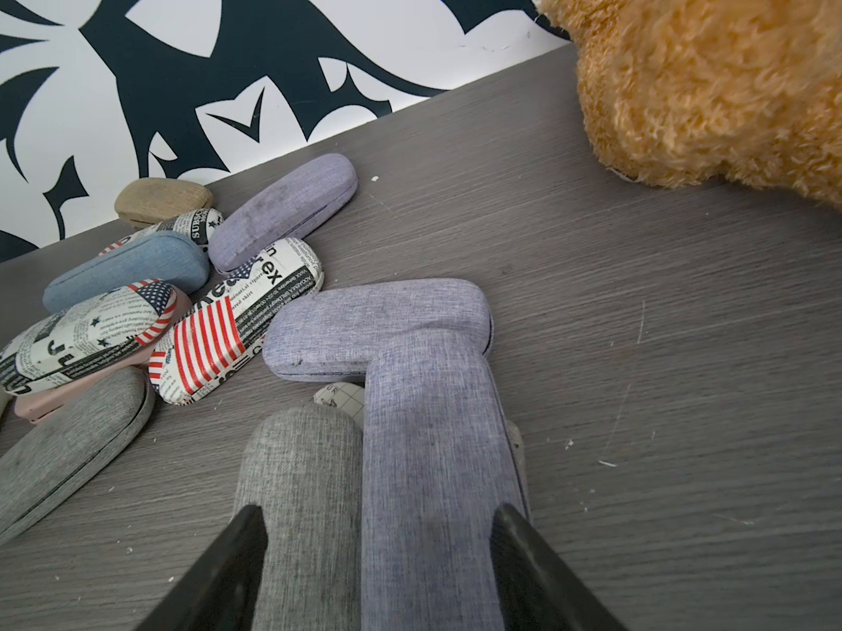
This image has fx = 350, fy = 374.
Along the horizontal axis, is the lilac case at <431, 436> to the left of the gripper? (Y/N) N
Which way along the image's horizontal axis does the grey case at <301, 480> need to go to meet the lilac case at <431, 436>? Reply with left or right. right
